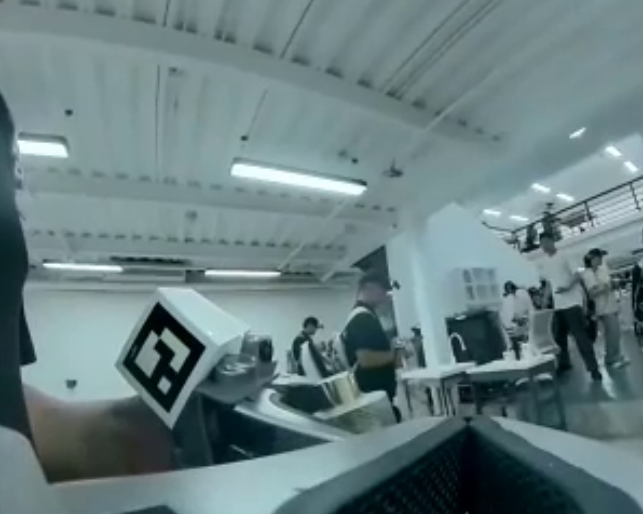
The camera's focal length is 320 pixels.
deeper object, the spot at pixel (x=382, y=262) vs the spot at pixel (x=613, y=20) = the spot at pixel (x=382, y=262)
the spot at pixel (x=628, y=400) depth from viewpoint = 1.60 m
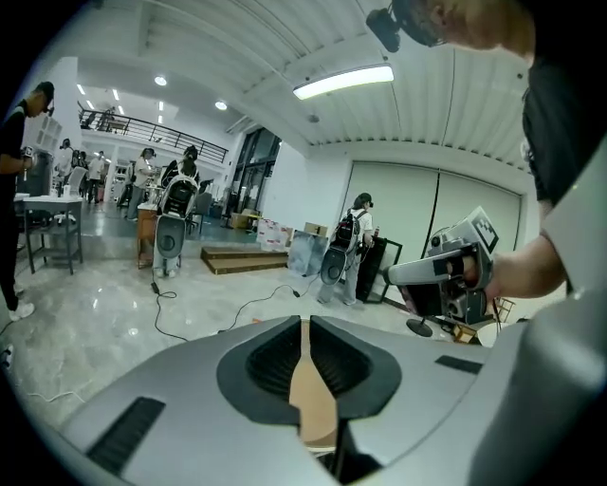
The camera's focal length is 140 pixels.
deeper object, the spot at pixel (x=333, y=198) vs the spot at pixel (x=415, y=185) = the spot at pixel (x=333, y=198)
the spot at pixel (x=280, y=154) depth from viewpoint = 4.00 m
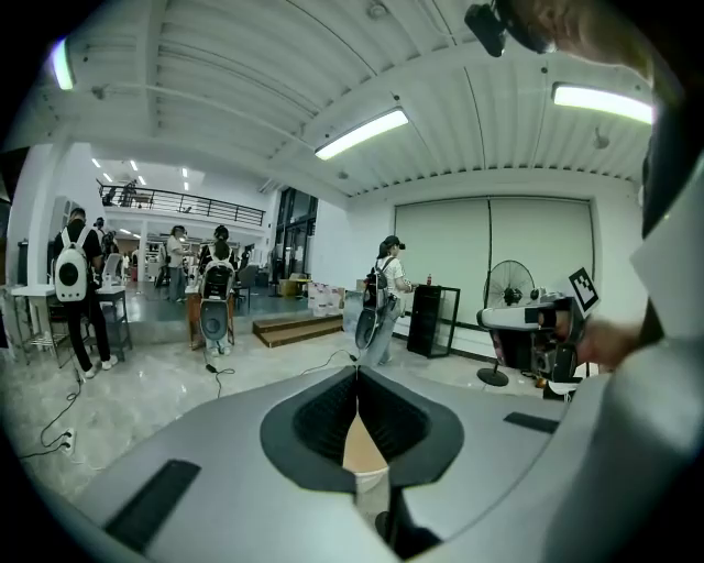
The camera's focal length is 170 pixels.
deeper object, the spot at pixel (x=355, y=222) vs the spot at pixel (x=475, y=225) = the spot at pixel (x=355, y=222)
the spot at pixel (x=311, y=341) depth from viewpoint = 2.54 m
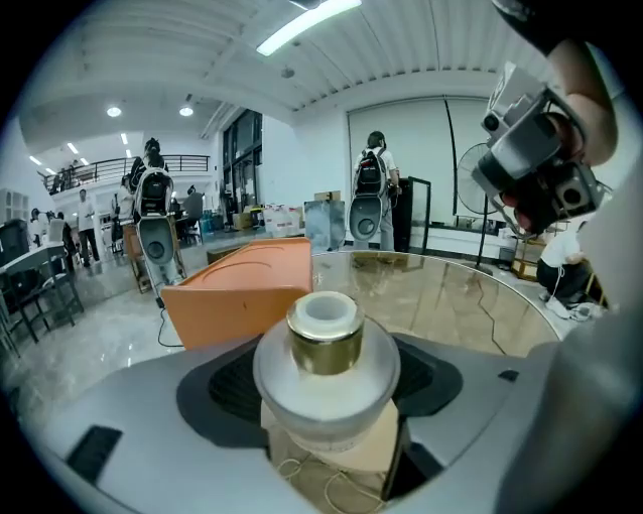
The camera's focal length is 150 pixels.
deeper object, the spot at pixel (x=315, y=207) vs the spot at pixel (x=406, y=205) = the spot at pixel (x=315, y=207)
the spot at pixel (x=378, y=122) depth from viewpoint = 2.07 m
